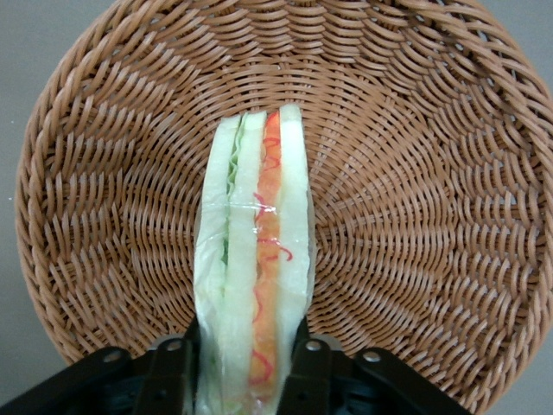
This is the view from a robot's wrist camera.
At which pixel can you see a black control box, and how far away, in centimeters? black control box not visible
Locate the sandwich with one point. (255, 260)
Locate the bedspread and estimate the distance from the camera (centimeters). not in view
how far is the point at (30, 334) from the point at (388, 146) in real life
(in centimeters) approx. 29 cm
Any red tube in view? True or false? false
